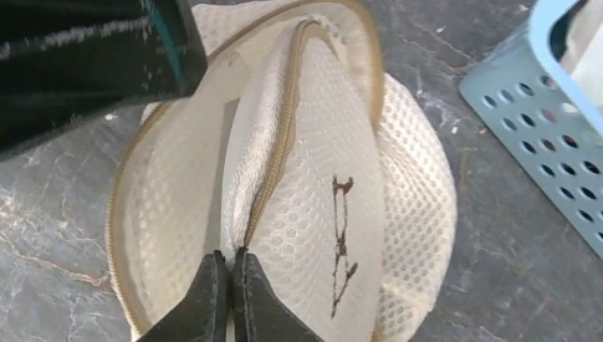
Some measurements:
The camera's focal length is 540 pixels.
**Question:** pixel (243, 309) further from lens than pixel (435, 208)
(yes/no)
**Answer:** No

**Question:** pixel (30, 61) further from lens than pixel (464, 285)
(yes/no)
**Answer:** No

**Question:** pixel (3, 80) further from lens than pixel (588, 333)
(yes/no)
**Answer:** No

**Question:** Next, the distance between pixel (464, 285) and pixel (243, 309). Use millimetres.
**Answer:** 217 millimetres

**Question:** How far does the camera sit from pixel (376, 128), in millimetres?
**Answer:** 265 millimetres

